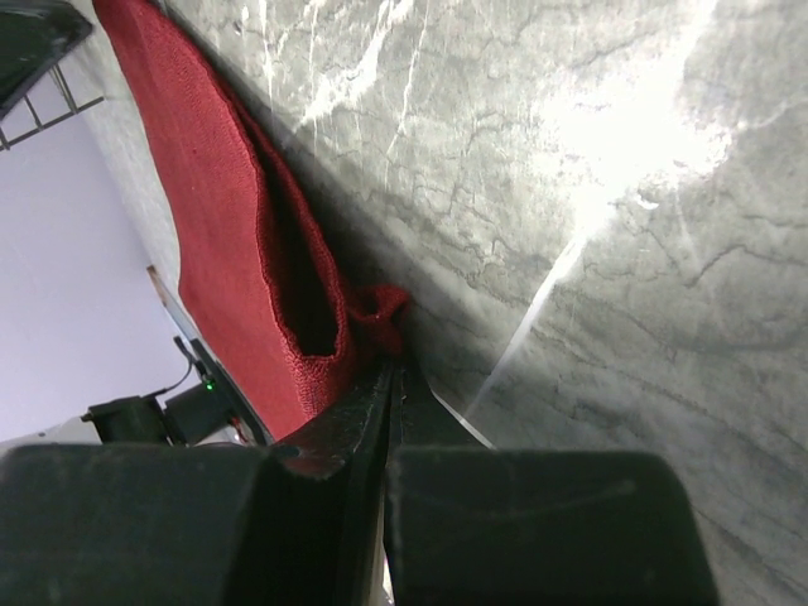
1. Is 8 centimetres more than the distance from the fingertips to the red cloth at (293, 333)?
yes
